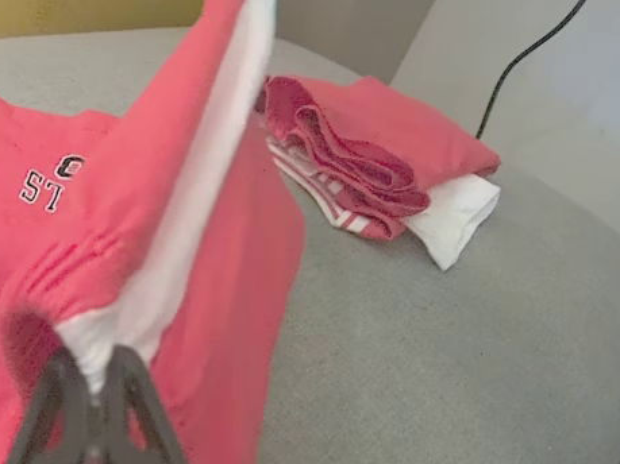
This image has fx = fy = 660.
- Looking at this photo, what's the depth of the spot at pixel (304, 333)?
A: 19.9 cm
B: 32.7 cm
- B
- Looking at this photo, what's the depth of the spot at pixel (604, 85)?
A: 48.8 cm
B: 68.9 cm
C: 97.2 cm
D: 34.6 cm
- C
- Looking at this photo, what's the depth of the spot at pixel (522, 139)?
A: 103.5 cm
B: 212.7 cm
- A
